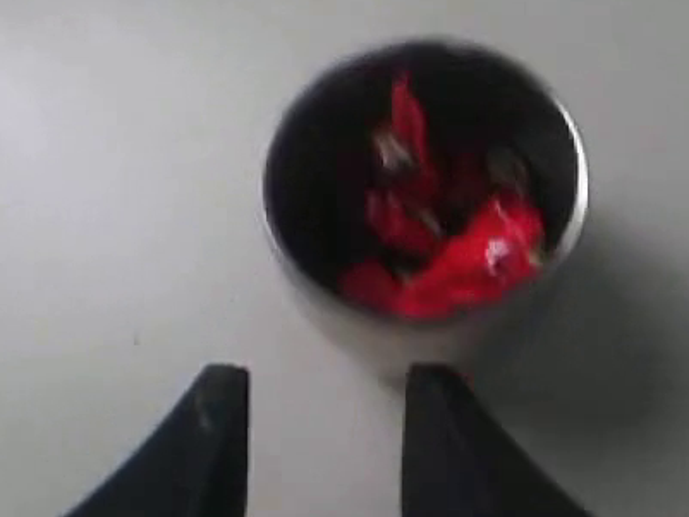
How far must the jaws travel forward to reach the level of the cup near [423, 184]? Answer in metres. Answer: approx. 0.077 metres
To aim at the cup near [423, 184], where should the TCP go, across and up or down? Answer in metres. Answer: right 0.021 metres, then up 0.009 metres
